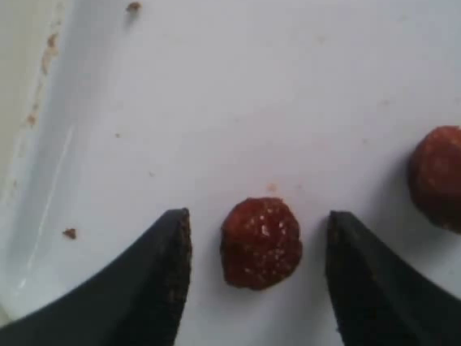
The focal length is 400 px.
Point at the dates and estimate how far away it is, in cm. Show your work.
Position in the image: (261, 242)
Edge pixels: (258, 197), (263, 289)
Span in pixels = √((263 - 258)² + (289 - 197)²) = 92 px
Physical span ≈ 2.6 cm
Distance = focal length · physical span / span in pixels = 400 · 2.6 / 92 = 11.3 cm
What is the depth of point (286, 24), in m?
0.111
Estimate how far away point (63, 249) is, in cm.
14.4
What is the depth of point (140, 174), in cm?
13.1
